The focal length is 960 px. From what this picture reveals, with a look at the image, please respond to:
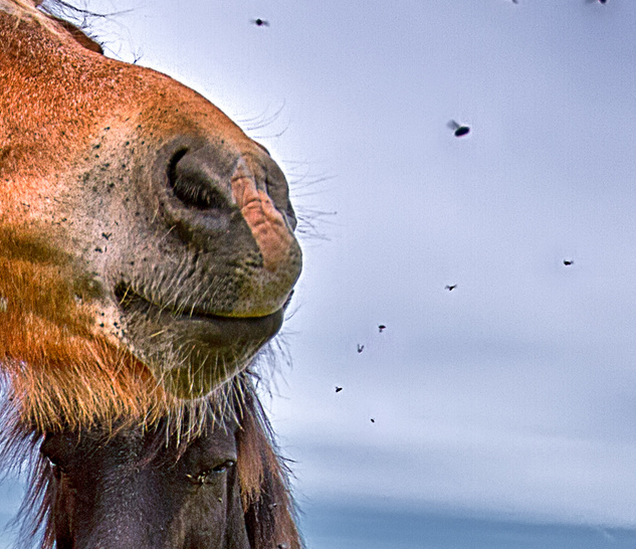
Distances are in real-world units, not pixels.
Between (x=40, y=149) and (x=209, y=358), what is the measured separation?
0.45 meters

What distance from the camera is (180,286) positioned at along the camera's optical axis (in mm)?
1512

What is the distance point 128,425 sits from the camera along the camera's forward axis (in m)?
2.68

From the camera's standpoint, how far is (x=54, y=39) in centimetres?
174

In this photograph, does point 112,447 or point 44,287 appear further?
point 112,447

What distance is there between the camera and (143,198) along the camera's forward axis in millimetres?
1518

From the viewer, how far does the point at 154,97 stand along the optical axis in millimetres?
1604

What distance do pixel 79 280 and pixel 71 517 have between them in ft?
5.43

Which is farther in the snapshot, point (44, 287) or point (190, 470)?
point (190, 470)

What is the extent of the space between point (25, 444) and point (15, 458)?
9 cm

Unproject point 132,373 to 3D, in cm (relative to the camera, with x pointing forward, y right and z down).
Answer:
(164, -32, 17)

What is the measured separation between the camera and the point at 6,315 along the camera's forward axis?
1655 mm

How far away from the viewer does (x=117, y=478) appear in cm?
283

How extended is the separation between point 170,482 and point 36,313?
4.59 ft

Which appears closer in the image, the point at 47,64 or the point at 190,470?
the point at 47,64

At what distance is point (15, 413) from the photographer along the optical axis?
3043mm

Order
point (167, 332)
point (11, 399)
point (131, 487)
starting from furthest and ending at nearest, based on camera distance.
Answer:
point (131, 487)
point (11, 399)
point (167, 332)

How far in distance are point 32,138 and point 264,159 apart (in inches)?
15.6

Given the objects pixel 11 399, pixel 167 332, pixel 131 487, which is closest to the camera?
pixel 167 332

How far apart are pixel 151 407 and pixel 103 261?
0.43 m

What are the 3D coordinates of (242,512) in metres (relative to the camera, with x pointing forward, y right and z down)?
(3.34, -0.27, 0.84)

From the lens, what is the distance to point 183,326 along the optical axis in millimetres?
1548

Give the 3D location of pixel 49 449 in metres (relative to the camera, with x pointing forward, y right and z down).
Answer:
(2.96, -0.85, 0.56)
